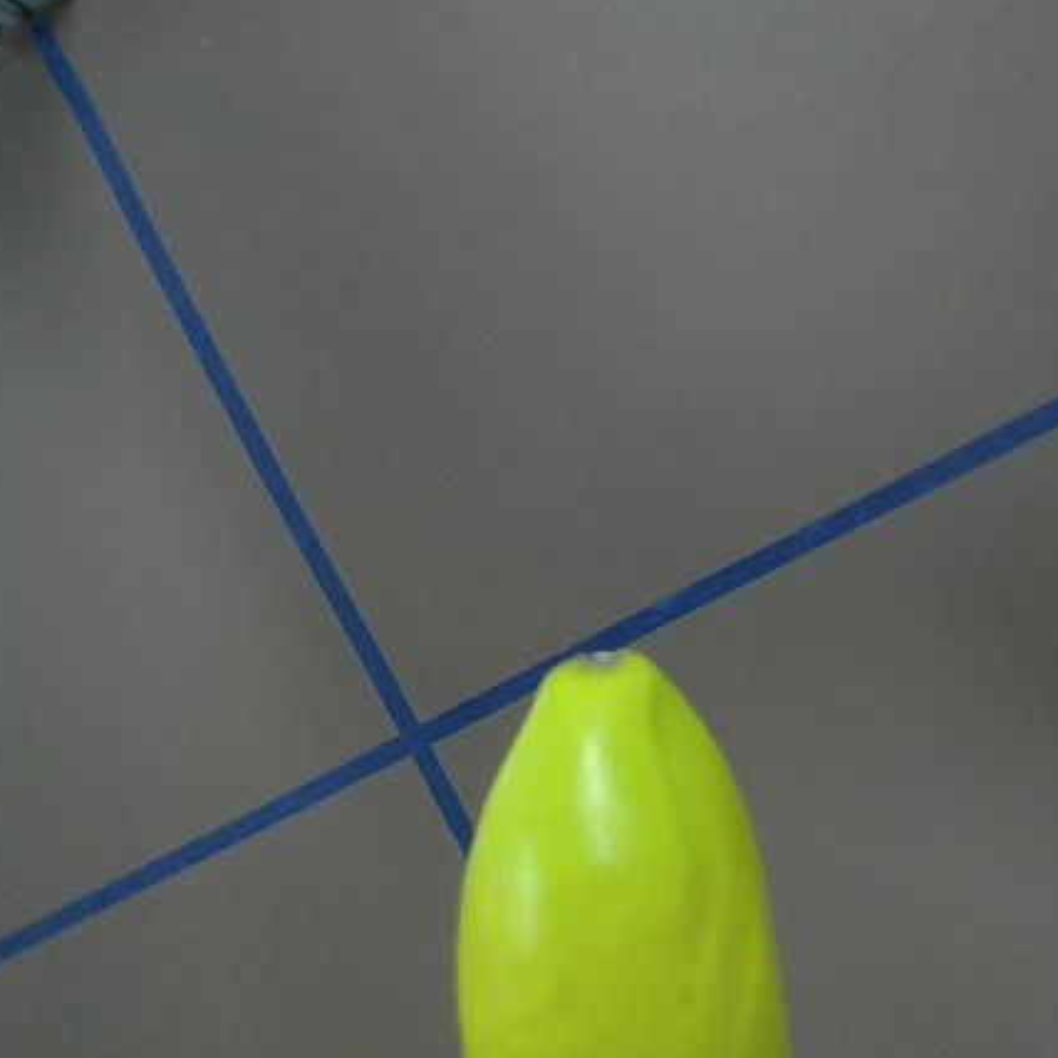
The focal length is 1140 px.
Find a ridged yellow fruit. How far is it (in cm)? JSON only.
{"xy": [623, 1007], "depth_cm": 12.5}
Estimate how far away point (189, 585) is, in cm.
51.6
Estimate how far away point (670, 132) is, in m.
0.451
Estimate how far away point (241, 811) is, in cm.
51.8
